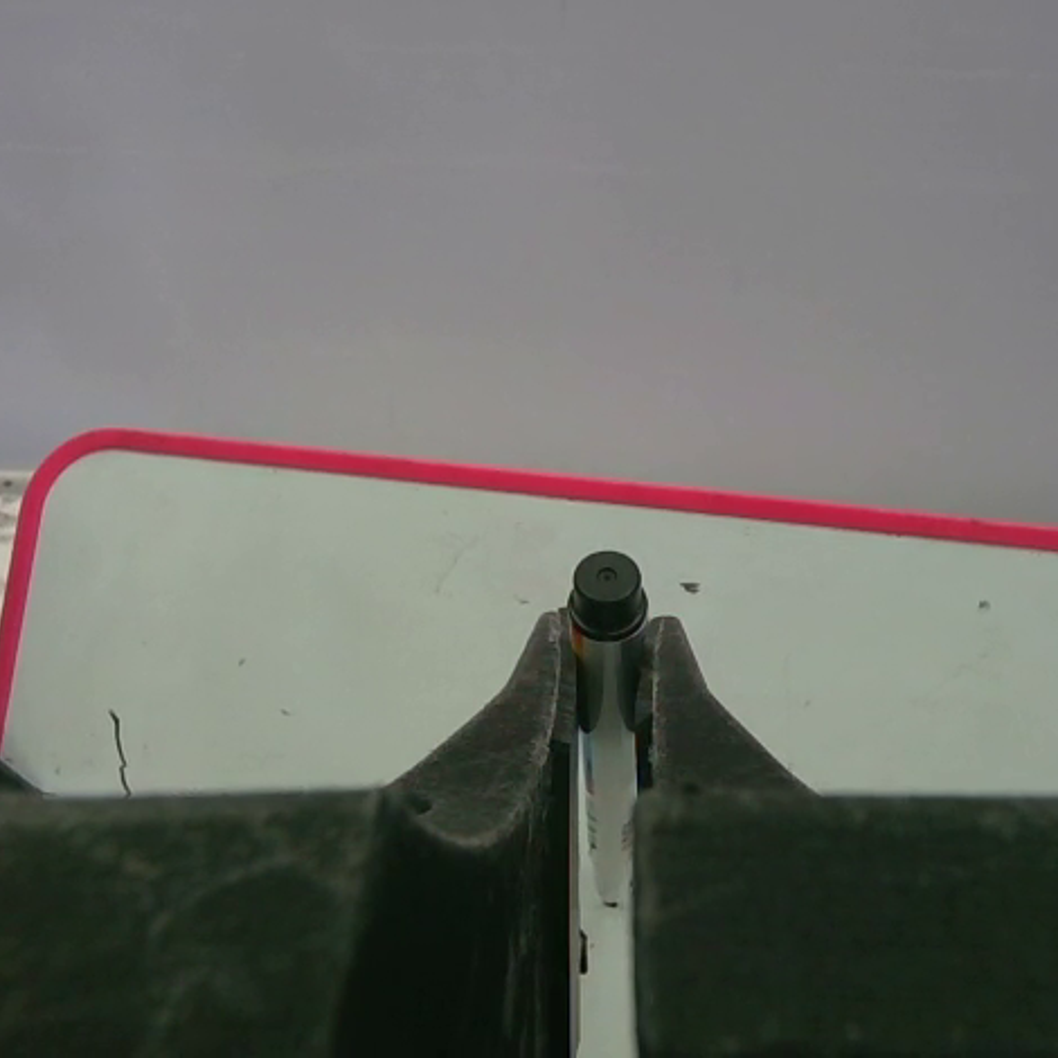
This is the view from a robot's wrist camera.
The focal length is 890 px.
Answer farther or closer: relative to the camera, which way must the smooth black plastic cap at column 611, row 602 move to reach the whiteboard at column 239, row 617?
Farther.

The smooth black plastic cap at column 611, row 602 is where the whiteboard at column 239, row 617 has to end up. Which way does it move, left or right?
Right.

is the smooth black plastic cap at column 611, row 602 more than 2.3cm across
No.

